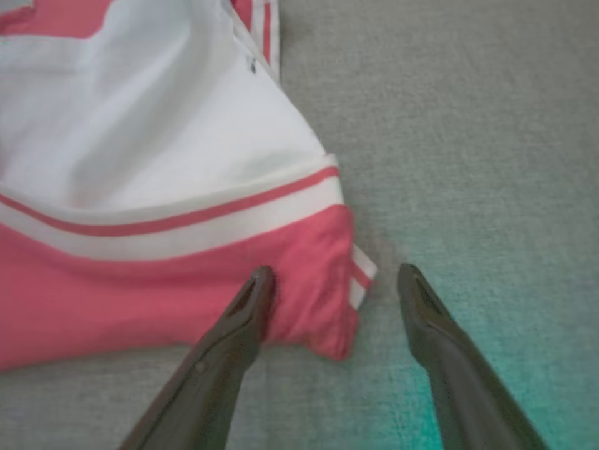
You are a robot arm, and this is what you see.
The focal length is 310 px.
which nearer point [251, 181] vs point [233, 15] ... point [251, 181]
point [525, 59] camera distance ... 0.13 m
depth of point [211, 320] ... 0.10 m
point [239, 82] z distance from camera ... 0.13 m
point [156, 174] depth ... 0.12 m
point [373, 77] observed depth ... 0.14 m
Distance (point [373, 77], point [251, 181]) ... 0.08 m
